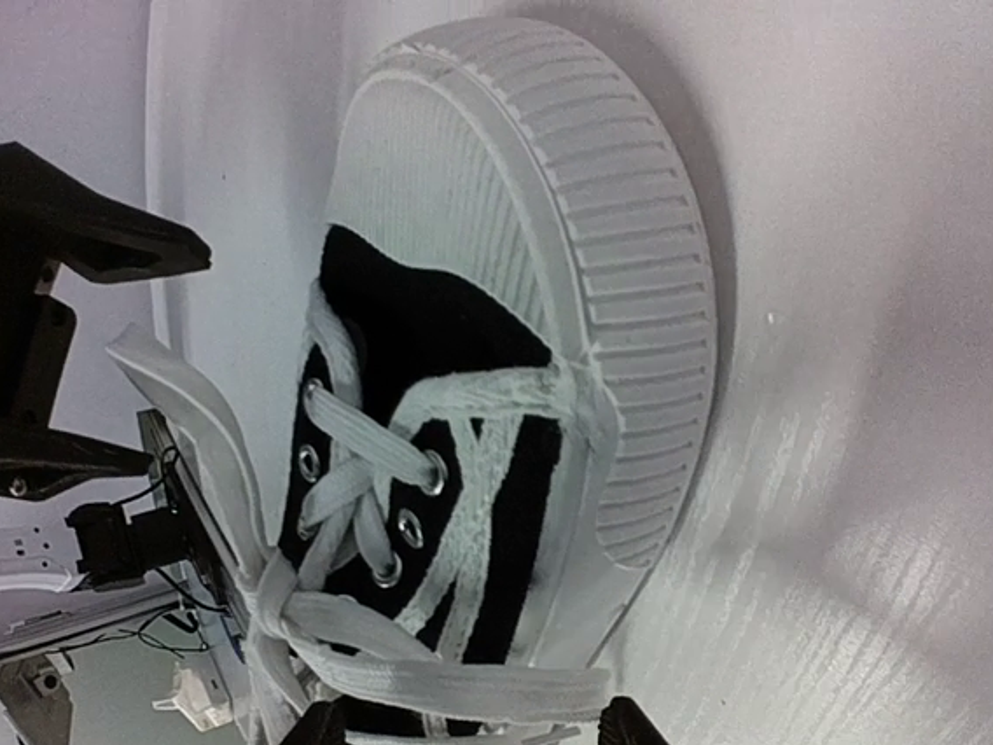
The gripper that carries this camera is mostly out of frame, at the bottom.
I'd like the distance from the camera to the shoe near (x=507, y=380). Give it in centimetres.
The shoe near (x=507, y=380) lies at roughly 9.4 cm from the camera.
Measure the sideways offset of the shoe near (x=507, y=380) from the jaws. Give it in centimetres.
The left-right offset of the shoe near (x=507, y=380) with respect to the end effector is 0.3 cm to the right.
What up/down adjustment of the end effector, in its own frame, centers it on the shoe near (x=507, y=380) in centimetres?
Looking through the wrist camera, the vertical separation between the gripper's forward line and the shoe near (x=507, y=380) is 5.2 cm up.
